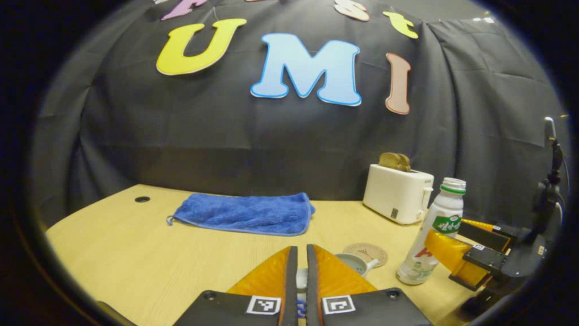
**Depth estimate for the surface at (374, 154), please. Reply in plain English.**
The surface at (374, 154) sits 65.0 centimeters from the camera.

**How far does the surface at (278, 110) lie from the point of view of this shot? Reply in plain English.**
In this image, the depth of the surface at (278, 110) is roughly 59.7 centimeters.

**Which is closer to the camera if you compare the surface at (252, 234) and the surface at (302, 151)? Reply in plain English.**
In this photo, of the surface at (252, 234) and the surface at (302, 151), the one closer to the camera is the surface at (252, 234).

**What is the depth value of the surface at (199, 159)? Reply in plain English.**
The estimated depth of the surface at (199, 159) from the camera is 59.2 centimeters.

